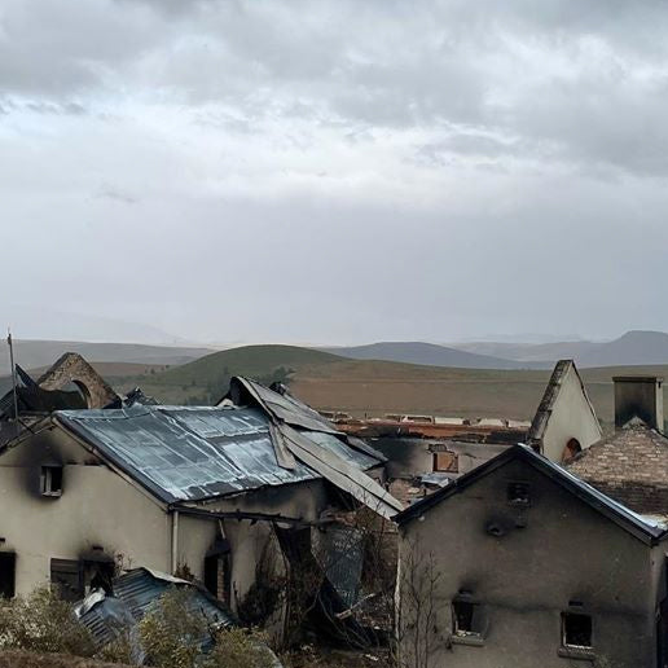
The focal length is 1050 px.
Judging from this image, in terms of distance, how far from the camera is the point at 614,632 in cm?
1909

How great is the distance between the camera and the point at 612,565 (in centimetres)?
1912

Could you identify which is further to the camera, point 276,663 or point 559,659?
point 559,659

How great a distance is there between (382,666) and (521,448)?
17.3 feet

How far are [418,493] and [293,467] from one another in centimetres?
553

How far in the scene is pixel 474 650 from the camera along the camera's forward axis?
20183 mm

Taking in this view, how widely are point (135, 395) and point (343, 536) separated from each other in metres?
10.1

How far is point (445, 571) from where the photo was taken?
20.4 meters

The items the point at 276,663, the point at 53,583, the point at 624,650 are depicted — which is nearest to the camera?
the point at 276,663

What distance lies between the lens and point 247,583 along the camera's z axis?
24135mm

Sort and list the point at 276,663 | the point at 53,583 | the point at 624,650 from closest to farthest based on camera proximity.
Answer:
the point at 276,663 < the point at 624,650 < the point at 53,583

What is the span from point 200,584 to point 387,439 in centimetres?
1805

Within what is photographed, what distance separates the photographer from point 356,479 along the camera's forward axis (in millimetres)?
30068

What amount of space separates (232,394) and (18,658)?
2199 centimetres

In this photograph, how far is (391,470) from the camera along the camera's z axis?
35.9m

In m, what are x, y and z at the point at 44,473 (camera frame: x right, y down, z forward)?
(-6.38, 3.08, 23.03)

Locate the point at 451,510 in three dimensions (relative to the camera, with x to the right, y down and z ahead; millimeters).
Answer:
(2179, 3319, 20401)

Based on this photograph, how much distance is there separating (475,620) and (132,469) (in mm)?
7543

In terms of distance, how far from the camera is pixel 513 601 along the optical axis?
19.9m

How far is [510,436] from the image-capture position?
147ft

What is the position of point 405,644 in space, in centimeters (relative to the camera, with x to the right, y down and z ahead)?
(134, 592, 2081)

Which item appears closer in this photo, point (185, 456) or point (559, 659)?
point (559, 659)

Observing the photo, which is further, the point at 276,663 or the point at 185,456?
the point at 185,456
